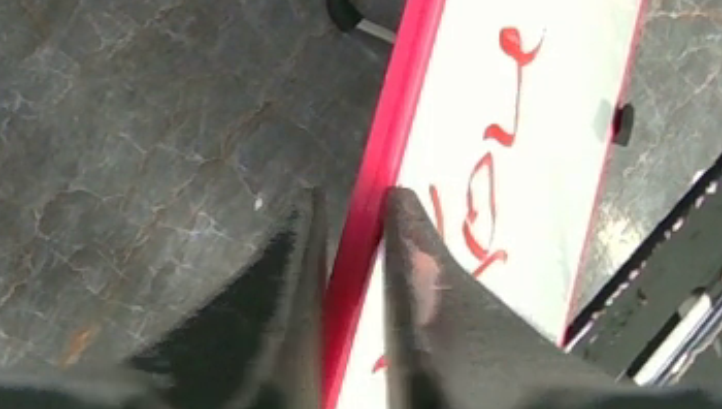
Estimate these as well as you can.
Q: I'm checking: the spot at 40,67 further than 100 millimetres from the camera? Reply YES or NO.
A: YES
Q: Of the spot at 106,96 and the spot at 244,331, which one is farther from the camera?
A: the spot at 106,96
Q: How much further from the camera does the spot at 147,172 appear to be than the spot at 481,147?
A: approx. 149 millimetres
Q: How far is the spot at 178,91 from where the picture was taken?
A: approx. 346 millimetres
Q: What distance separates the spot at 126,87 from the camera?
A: approx. 336 millimetres
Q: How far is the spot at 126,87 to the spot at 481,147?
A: approx. 184 millimetres
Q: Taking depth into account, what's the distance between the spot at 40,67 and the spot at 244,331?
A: approx. 253 millimetres
